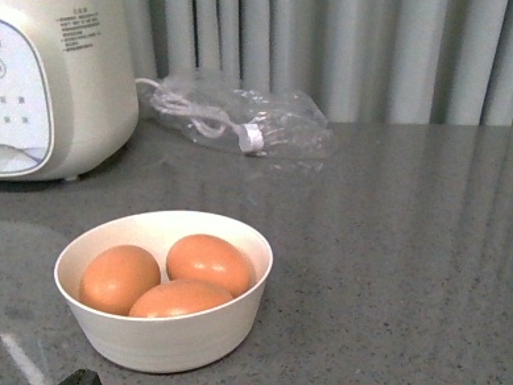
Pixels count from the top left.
In terms of width, is the bowl @ (x=169, y=344) larger than 4.4 cm? (Y/N) -> Y.
Looking at the frame, which way is the bowl @ (x=169, y=344) from the egg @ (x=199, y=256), up or down? -> Down.
Which horizontal direction should the bowl @ (x=169, y=344) be moved so that it is in the centre of the image, not off to one side? -> Right.
